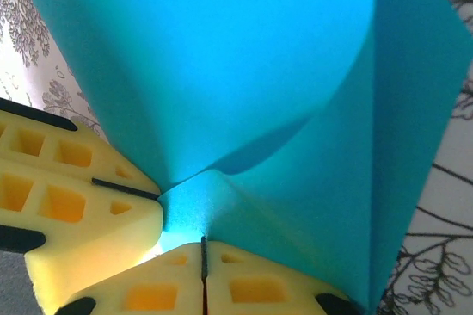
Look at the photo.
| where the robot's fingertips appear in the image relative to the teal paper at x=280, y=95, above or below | Below. |
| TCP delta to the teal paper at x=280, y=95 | Right: 1 centimeter, then up: 5 centimeters, then back: 1 centimeter. |
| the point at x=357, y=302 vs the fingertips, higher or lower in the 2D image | Lower. |
